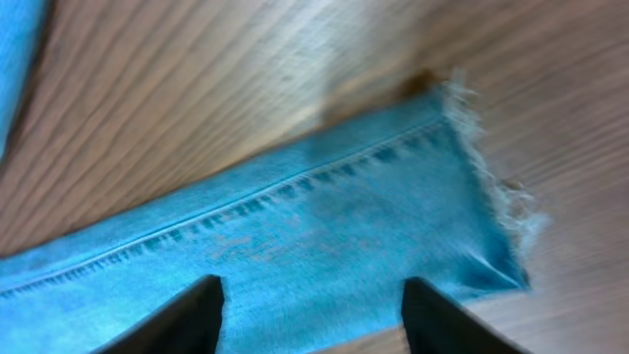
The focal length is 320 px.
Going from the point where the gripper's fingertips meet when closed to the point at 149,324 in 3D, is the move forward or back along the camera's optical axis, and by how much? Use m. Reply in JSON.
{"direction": "back", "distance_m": 0.033}

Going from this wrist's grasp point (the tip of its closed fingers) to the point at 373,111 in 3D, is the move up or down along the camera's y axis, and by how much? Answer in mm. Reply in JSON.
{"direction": "up", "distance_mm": 66}

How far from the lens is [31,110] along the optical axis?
0.637 ft

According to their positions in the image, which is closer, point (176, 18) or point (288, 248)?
point (176, 18)

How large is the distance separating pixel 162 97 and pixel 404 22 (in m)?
0.130

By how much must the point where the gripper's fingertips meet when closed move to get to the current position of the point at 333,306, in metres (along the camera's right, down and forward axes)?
(0.015, 0.055, 0.124)

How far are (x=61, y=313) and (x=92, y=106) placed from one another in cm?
20.7

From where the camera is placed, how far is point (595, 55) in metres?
0.131

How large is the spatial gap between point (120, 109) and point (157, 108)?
0.024m

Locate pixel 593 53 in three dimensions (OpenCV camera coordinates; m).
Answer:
(0.117, -0.051, 0.131)

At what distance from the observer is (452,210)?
17.3cm

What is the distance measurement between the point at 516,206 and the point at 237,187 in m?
0.154

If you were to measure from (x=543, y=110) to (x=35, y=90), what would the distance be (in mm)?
274

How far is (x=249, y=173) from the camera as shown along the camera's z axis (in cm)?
18.5

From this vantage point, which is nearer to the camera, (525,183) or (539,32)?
(539,32)

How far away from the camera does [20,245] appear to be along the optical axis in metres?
0.255

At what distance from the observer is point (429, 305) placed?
0.072 metres

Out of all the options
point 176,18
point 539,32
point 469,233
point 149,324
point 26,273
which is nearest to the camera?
point 149,324

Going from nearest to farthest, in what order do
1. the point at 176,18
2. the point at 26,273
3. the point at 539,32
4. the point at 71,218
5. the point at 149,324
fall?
the point at 149,324, the point at 539,32, the point at 176,18, the point at 71,218, the point at 26,273

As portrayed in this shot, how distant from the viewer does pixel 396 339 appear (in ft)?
0.743

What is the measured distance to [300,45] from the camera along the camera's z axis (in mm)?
150

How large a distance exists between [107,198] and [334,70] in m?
0.175

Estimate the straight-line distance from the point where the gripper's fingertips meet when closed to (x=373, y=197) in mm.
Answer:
92

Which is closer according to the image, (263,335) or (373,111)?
(373,111)

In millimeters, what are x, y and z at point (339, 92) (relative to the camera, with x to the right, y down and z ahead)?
(14, -41, 157)

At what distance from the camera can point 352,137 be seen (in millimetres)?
164

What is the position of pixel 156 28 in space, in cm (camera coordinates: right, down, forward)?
(-7.7, -7.4, 15.8)
